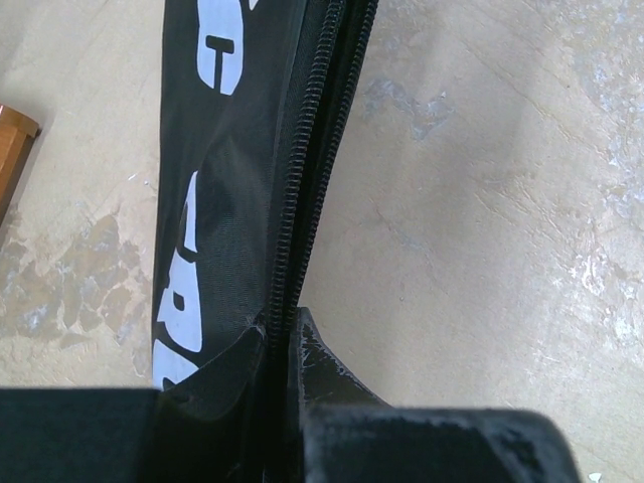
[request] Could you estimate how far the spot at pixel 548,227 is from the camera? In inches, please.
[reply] I'd say 10.2 inches.
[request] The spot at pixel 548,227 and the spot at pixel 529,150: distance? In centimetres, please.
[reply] Approximately 4.9 centimetres.
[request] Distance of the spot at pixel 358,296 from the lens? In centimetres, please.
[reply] Somewhere near 26.8 centimetres.
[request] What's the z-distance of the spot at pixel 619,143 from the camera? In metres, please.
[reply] Roughly 0.262 metres from the viewpoint.
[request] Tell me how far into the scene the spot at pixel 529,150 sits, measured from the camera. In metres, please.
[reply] I'd say 0.269 metres.
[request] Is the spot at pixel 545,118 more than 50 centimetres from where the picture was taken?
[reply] No.
